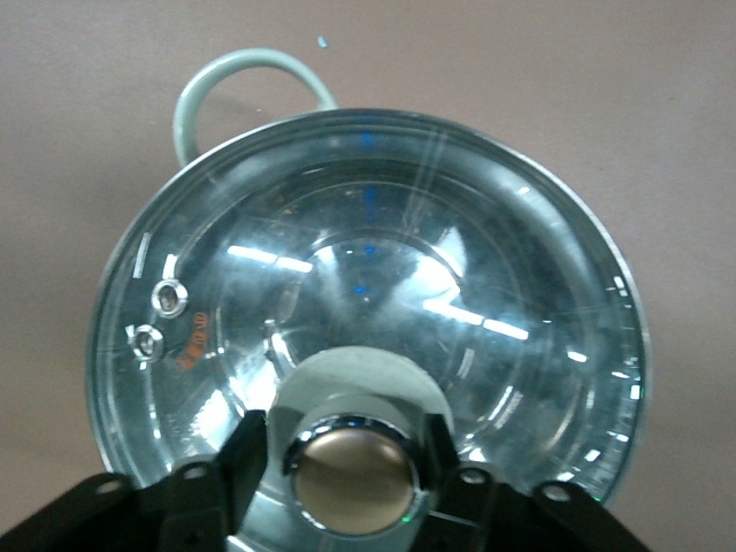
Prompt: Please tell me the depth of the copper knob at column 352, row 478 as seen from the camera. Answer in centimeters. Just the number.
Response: 13.7

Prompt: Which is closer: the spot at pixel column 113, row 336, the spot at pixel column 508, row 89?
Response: spot at pixel column 113, row 336

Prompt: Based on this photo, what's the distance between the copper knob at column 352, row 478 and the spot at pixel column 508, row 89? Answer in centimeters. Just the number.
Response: 26.2

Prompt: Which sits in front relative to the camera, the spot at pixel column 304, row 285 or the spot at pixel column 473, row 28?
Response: spot at pixel column 304, row 285

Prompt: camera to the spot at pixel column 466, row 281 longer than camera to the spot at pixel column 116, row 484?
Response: Yep.

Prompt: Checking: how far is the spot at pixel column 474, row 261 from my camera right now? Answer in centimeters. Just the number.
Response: 21.3

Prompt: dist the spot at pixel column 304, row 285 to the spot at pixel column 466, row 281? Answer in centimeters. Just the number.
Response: 8.0

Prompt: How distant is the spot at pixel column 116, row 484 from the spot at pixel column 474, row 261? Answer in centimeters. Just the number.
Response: 16.4

